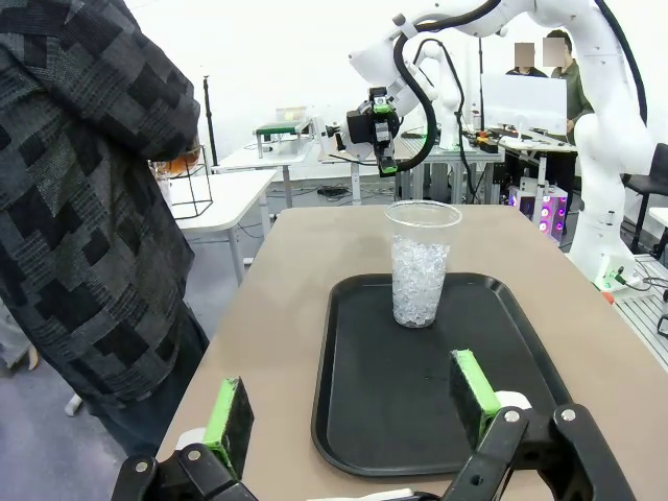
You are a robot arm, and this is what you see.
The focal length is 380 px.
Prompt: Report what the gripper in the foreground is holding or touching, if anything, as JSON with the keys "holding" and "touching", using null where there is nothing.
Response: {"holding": null, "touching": null}

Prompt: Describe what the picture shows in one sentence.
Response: An open gripper with green-edged fingertips faces a table with a black tray and a clear cup of transparent pieces on it, while a person in a dark patterned top stands at the left and a white robot arm and other people are in the lab behind.

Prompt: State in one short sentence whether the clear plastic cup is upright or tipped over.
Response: The clear plastic cup is upright.

Prompt: Depth estimate for the cup @ <420, 264>, please. (Unit: metres)
Response: About 0.424 m.

